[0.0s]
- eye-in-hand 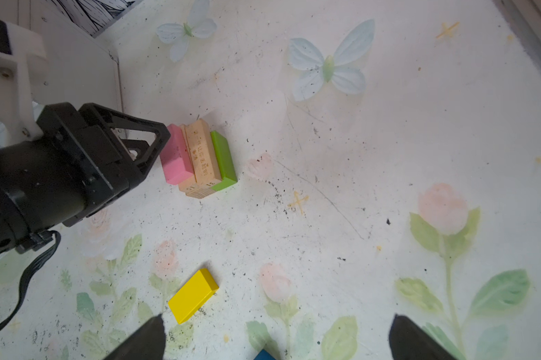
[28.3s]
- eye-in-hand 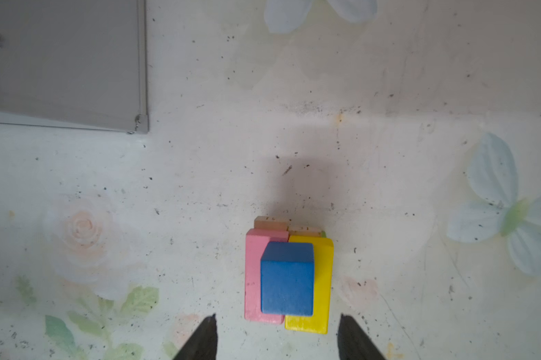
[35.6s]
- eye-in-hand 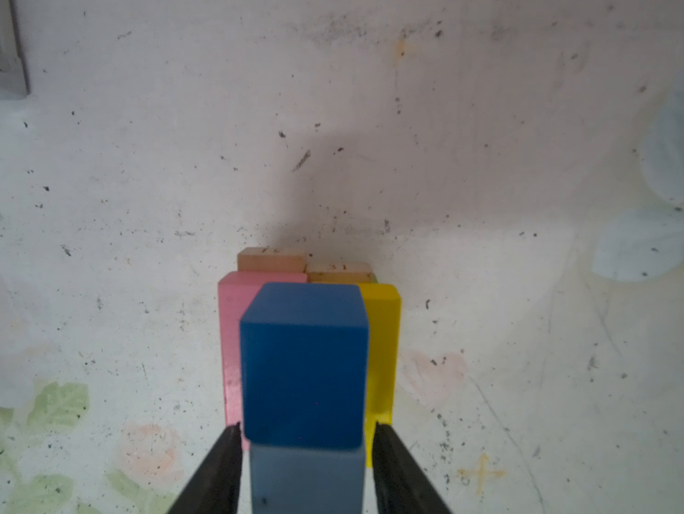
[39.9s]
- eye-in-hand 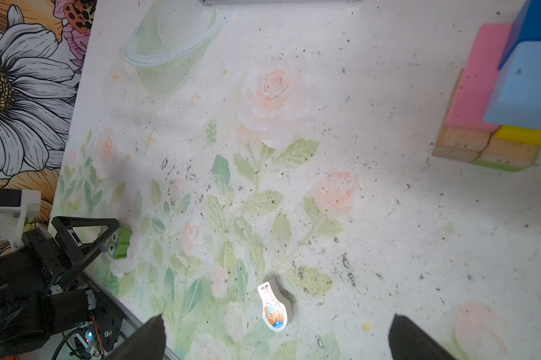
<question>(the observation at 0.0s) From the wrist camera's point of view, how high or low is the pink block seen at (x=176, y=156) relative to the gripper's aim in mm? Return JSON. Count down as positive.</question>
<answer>{"down_mm": -10}</answer>
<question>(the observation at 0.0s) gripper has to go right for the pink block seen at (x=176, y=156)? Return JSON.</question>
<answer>{"estimate": false}</answer>
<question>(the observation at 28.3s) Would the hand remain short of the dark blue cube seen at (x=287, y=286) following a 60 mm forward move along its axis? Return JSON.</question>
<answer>{"estimate": false}</answer>
